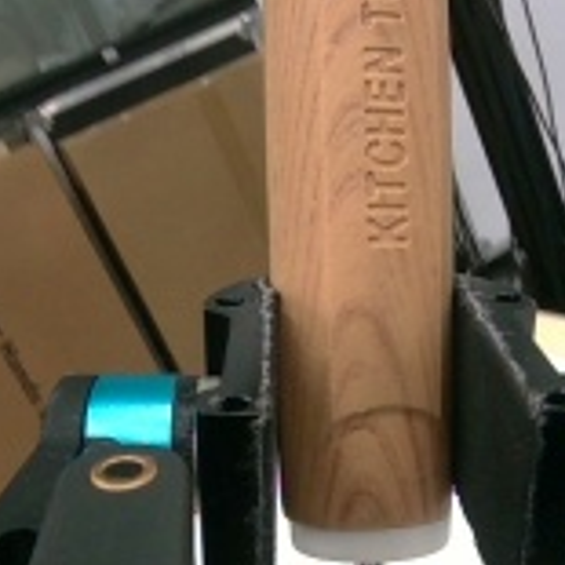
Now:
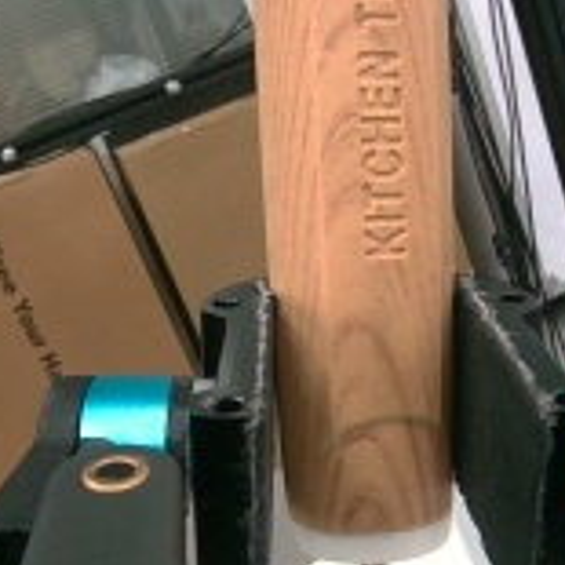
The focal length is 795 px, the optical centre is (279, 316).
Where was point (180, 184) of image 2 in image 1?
[123, 172]
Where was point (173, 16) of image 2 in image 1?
[106, 18]
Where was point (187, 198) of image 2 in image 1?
[132, 183]
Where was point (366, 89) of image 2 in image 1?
moved
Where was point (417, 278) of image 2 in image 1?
moved
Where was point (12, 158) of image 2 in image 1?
out of view
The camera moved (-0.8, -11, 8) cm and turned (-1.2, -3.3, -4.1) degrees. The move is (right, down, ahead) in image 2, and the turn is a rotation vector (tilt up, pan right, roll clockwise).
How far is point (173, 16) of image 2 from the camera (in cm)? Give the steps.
Match in image 1: (106, 18)
Lens distortion: small
Without the rotation = (106, 18) rotated by (1.2, 3.3, 4.1) degrees = (174, -8)
Shift in y = -8 − 16 = -24 px
Pixels from centre = -8 − 316 = -324 px
Depth = (focal length × move down − pixels from centre × move ahead) / shift = (795 × (-11) − (-324) × 8) / (-24) = (-8745 − (-2592)) / (-24) = -6153 / (-24) = 256.4 cm
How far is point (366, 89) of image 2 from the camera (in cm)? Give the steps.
Match in image 1: it moved, so can't triangulate
Depth ≈ 9.6 cm
